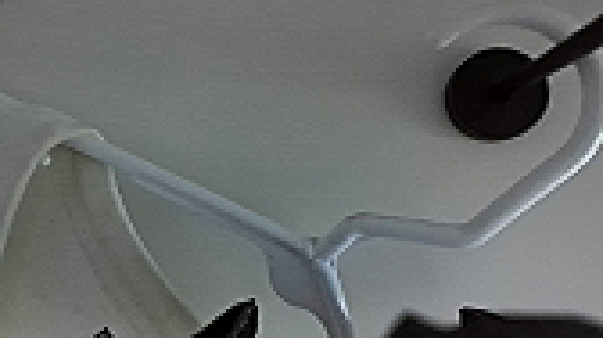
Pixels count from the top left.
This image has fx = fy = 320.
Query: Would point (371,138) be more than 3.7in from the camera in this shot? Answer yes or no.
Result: yes
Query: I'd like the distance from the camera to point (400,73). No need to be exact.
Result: 9in
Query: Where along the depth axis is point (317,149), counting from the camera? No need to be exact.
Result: 9in
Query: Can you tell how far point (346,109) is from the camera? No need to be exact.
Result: 9in
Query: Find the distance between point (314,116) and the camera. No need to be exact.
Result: 9in
